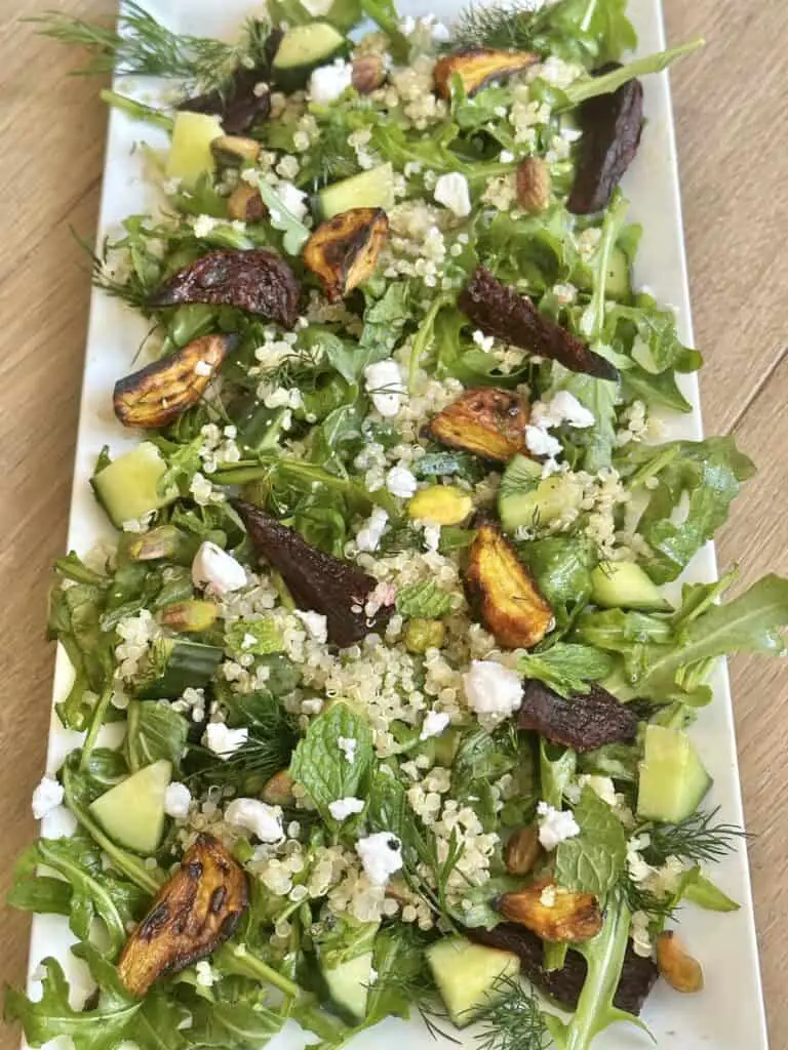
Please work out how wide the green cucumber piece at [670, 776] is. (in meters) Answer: 0.017
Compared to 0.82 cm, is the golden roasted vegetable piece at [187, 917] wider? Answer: yes
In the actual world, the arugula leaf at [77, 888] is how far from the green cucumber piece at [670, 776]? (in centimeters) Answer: 15.1
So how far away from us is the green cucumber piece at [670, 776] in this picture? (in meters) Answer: 0.438
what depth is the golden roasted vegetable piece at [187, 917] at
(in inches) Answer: 17.0
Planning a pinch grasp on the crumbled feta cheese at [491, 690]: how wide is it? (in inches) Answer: 0.6
